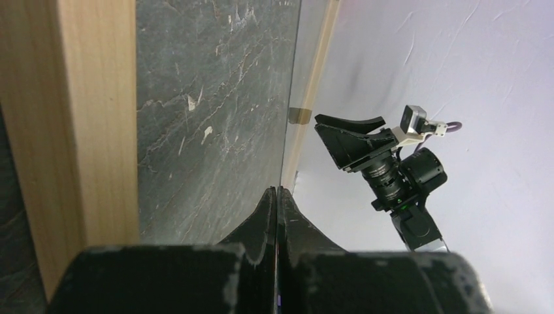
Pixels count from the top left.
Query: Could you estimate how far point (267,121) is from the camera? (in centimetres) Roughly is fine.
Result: Roughly 25cm from the viewpoint.
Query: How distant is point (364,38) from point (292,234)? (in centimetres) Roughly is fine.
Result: Roughly 61cm.
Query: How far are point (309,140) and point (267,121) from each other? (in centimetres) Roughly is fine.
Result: My estimate is 50cm.
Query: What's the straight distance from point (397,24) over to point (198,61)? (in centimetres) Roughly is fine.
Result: About 58cm apart.
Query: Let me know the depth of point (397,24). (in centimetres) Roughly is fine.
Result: Estimated at 57cm.
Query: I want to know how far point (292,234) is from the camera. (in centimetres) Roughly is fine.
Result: Roughly 8cm from the viewpoint.
